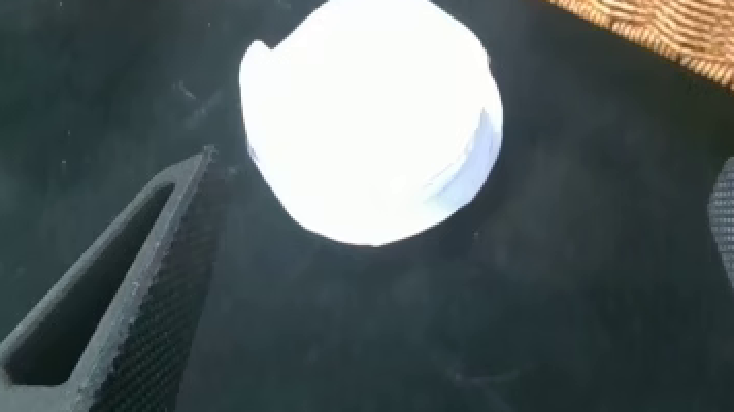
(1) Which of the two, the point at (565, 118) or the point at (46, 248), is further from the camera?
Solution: The point at (46, 248)
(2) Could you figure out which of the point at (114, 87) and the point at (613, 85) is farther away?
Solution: The point at (114, 87)
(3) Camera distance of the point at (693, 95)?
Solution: 25.8 cm
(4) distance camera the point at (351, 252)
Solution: 27.4 cm
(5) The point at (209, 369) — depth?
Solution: 27.2 cm
